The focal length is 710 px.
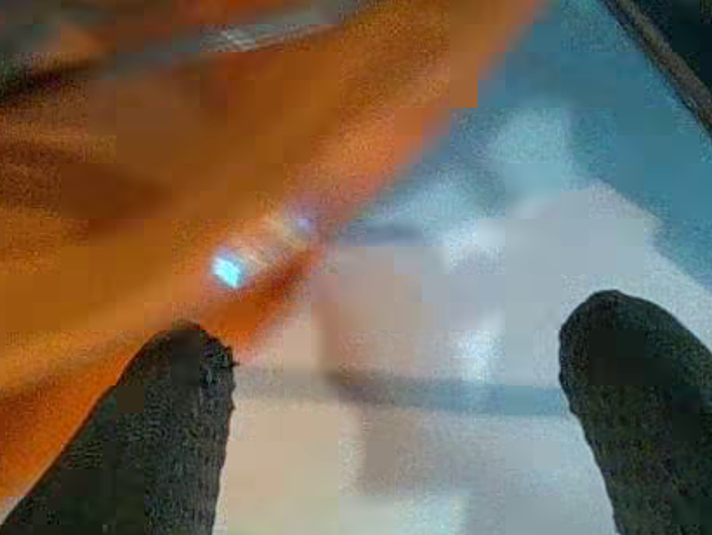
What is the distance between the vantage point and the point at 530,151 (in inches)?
7.58

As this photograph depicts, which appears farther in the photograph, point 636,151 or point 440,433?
point 636,151

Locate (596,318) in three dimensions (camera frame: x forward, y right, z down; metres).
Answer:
(0.094, 0.032, 0.007)

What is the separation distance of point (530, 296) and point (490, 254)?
0.047 ft

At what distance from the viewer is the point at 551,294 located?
175 millimetres

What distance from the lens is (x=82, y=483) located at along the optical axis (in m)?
0.065

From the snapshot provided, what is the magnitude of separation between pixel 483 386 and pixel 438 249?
37mm

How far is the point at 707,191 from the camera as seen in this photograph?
0.190 meters

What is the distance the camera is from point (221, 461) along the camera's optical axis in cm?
9.2

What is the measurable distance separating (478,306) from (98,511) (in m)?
0.122

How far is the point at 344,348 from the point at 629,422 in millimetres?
84

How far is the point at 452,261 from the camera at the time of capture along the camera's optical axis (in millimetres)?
175

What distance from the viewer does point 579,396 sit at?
9.9 centimetres

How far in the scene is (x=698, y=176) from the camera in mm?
192

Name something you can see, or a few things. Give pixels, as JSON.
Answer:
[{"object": "orange bowl", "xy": [44, 197]}]

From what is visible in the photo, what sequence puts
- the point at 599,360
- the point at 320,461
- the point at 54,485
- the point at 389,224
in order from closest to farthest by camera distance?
the point at 54,485 → the point at 599,360 → the point at 320,461 → the point at 389,224

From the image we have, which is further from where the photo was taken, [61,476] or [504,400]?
[504,400]

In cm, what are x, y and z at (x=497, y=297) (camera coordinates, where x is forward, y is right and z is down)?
(17.2, 3.5, 0.8)
